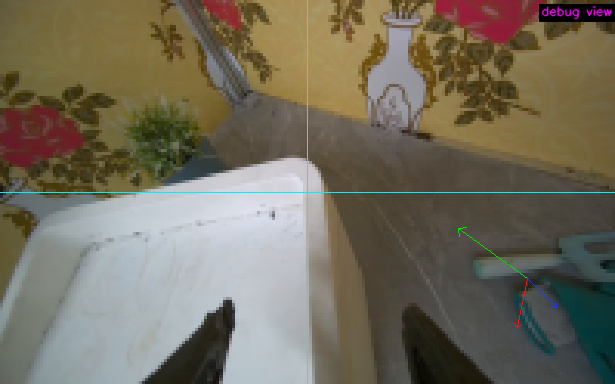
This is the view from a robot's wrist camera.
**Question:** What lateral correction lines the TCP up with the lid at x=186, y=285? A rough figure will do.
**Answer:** Relative to the jaws, the side-to-side position of the lid at x=186, y=285 is 0.10 m left.

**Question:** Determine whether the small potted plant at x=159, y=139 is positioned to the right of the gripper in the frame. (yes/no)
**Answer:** no

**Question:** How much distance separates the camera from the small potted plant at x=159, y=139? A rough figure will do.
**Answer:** Seen from the camera, the small potted plant at x=159, y=139 lies at a depth of 0.36 m.

